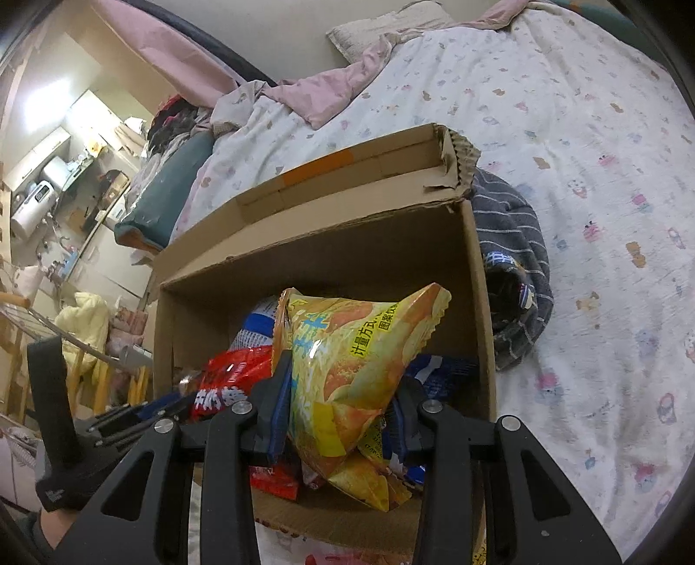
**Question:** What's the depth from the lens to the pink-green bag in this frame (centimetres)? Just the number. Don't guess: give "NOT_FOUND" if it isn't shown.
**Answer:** NOT_FOUND

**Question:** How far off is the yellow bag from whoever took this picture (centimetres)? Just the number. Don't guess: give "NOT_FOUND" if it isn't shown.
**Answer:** 8.6

